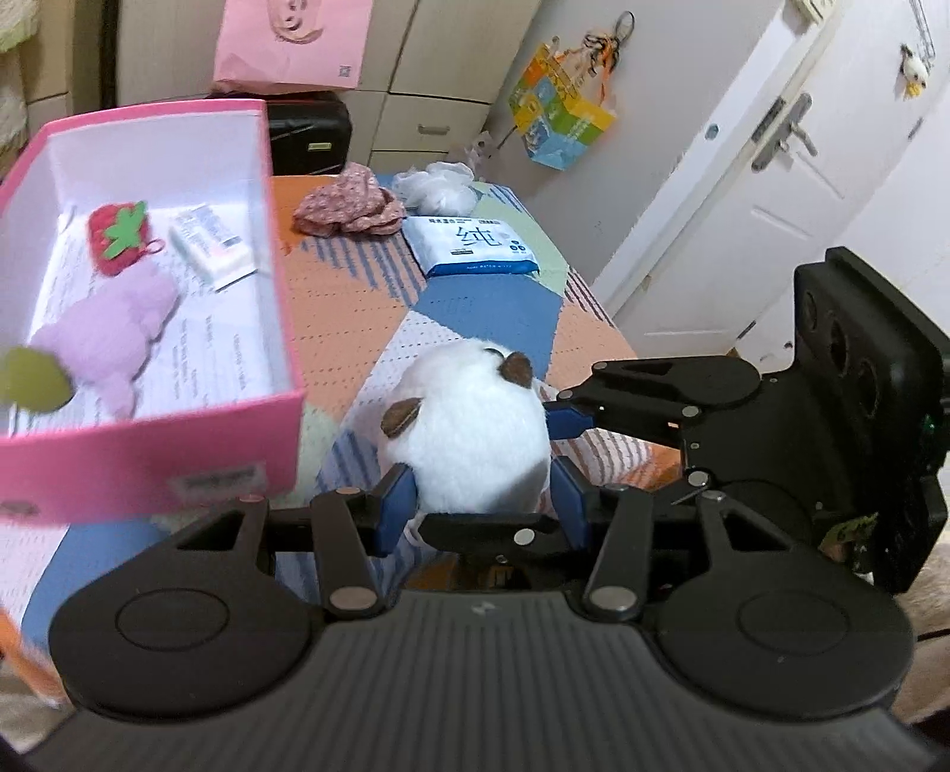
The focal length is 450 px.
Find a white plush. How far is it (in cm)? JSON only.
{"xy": [475, 440], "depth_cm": 15.1}
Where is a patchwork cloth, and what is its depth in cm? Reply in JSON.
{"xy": [357, 309], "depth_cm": 34.0}
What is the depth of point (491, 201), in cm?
52.3
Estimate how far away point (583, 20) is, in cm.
84.9
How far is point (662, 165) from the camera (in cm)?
77.7
